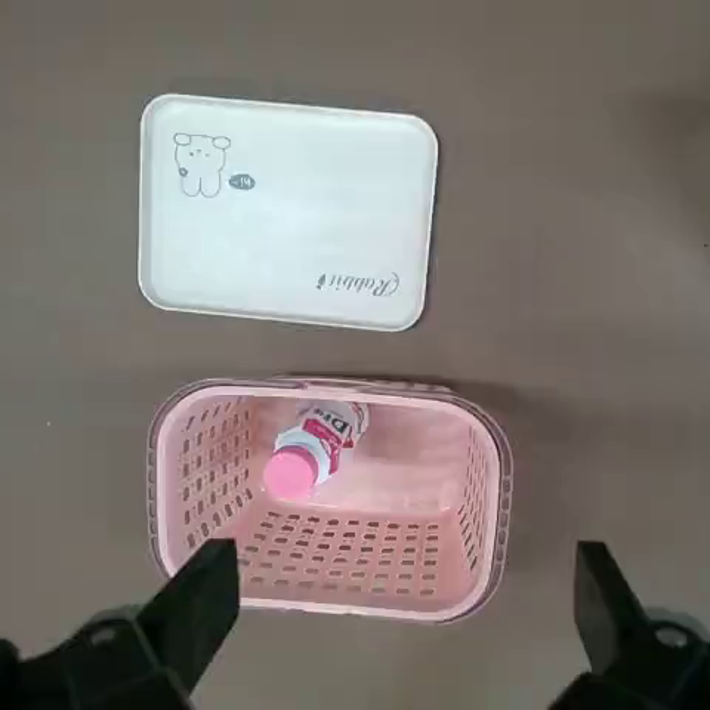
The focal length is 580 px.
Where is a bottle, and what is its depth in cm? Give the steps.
Location: (327, 428)
Edges: (292, 428), (338, 468)
Size in the image = sqrt((338 - 292)^2 + (468 - 428)^2) = 61 px
True size: about 5.1 cm
Depth = focal length * true size / size in the image = 580 * 5.1 / 61 = 48.5 cm
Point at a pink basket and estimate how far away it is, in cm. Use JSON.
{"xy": [400, 539], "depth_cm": 61.3}
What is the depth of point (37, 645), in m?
0.69
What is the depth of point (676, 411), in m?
0.62
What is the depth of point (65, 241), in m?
0.61
